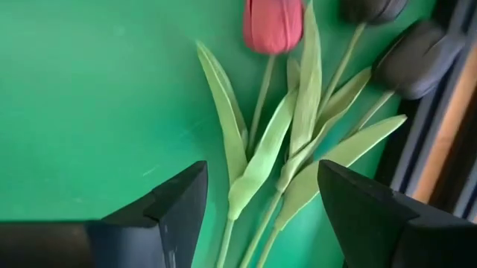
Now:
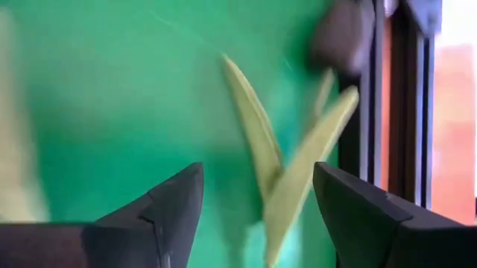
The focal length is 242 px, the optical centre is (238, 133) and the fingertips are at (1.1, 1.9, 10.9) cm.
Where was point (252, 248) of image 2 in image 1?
[267, 213]
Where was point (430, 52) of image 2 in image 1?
out of view
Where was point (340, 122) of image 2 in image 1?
[380, 140]
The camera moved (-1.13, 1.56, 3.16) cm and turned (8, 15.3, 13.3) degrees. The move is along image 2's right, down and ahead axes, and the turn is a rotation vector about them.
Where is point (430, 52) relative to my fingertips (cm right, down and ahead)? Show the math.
Match in image 1: out of view, so can't triangulate
Depth ≈ 18.1 cm
Right of the camera ≈ 14.6 cm
Down from the camera ≈ -6.1 cm
Offset = (right, down, depth) − fingertips = (14.6, -6.1, 18.1) − (1.1, 1.9, 10.9) = (13.5, -8.0, 7.2) cm
If I closed now, would that point be between the fingertips? no
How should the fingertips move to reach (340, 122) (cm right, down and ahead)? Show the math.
Match in image 1: (380, 140)
Lens distortion: small
Without the rotation = (380, 140) rotated by (-8, -15.3, -13.3) degrees = (306, 149)
Parallax in x = 306 − 340 = -34 px
Pixels from centre = 306 − 238 = 68 px
Depth = (focal length × move right − pixels from centre × move ahead) ÷ parallax = (242 × (-1.13) − 68 × 3.16) ÷ (-34) = (-273.46 − 214.88) ÷ (-34) = -488.34 ÷ (-34) = 14.4 cm
Right of the camera = (x − centre x) × depth ÷ focal length = (340 − 238) × 14.4 ÷ 242 = 6.1 cm
Down from the camera = (y − centre y) × depth ÷ focal length = (122 − 133) × 14.4 ÷ 242 = -0.7 cm
Offset = (right, down, depth) − fingertips = (6.1, -0.7, 14.4) − (1.1, 1.9, 10.9) = (5.0, -2.6, 3.5) cm
If I closed now, would that point be between the fingertips? no
